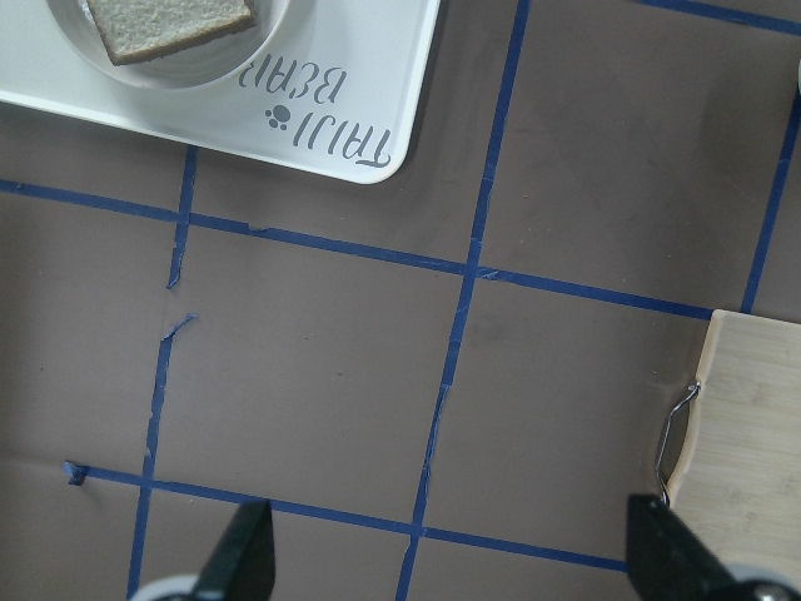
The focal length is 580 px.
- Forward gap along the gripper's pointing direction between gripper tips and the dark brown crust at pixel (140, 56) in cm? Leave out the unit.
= 30.0
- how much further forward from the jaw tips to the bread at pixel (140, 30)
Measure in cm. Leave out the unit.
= 29.6
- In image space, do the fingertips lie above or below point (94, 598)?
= above
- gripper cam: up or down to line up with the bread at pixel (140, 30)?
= up
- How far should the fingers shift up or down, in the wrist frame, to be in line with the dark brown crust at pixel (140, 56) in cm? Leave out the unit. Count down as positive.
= -20.9
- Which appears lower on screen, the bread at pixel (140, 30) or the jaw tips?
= the jaw tips
